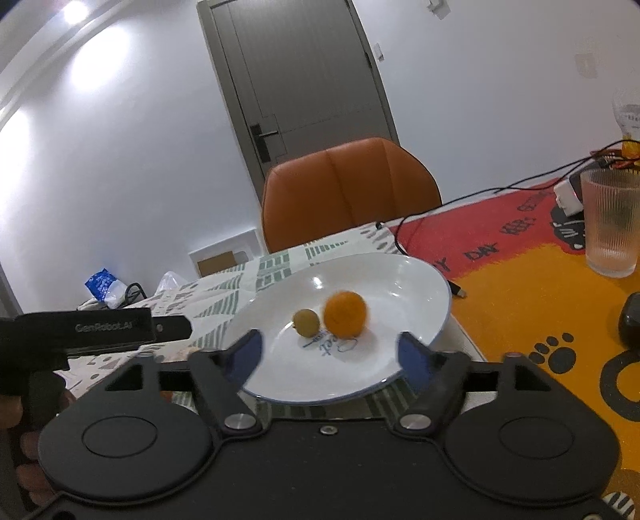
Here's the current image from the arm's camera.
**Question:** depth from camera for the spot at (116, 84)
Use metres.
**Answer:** 1.29 m

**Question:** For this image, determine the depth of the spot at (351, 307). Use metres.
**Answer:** 0.25 m

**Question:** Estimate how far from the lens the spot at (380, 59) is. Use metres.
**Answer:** 1.38 m

